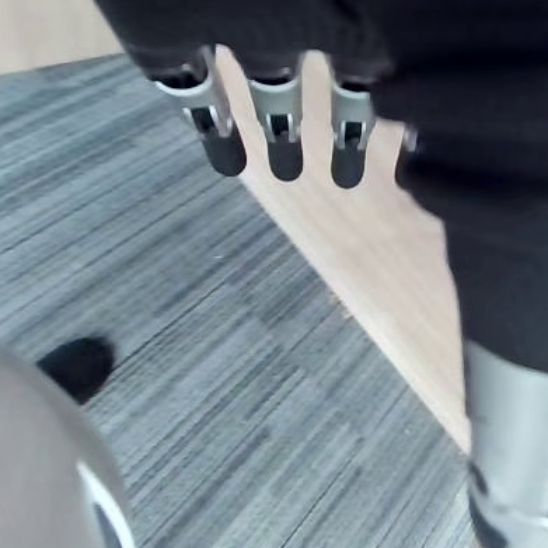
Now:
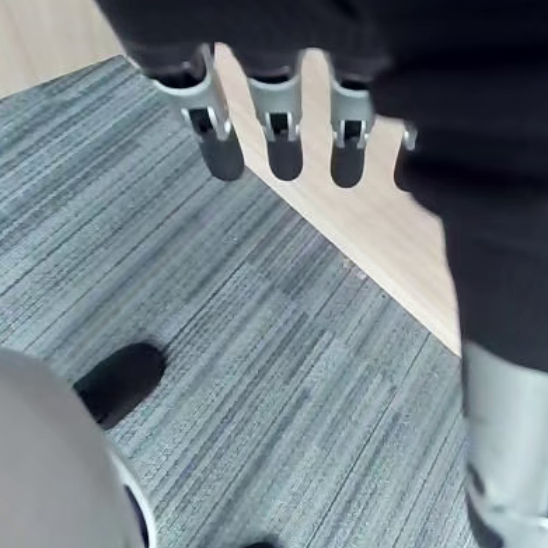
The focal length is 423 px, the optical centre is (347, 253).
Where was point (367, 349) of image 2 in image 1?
[340, 394]
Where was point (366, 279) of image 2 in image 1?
[350, 319]
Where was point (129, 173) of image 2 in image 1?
[120, 171]
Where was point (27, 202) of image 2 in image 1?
[4, 186]
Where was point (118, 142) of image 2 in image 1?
[113, 139]
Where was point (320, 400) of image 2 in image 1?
[280, 441]
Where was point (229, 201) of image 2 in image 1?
[220, 216]
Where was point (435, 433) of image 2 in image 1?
[396, 493]
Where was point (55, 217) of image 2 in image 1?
[31, 207]
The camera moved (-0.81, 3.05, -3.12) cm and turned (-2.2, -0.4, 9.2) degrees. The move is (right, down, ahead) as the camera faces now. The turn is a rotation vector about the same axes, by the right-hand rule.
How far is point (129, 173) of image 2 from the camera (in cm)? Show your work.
Same point in image 1: (120, 171)
Lens distortion: small
Corrected for the turn = (120, 171) rotated by (2.2, 0.4, -9.2) degrees = (111, 192)
Disparity in y = 192 - 173 = 19 px
Pixels from centre = 192 - 253 = -61 px
Depth = (focal length · move down - pixels from centre · move ahead) / disparity = (423 · 3.05 - (-61) · (-3.12)) / 19 = (1290.15 - 190.32) / 19 = 1099.83 / 19 = 57.9 cm
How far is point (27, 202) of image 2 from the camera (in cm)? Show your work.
Same point in image 1: (4, 186)
Lens distortion: small
Corrected for the turn = (4, 186) rotated by (2.2, 0.4, -9.2) degrees = (0, 225)
Disparity in x = 0 - 27 = -27 px
Pixels from centre = 0 - 347 = -347 px
Depth = (focal length · move right - pixels from centre · move ahead) / disparity = (423 · (-0.81) - (-347) · (-3.12)) / (-27) = (-342.63 - 1082.64) / (-27) = -1425.27 / (-27) = 52.8 cm
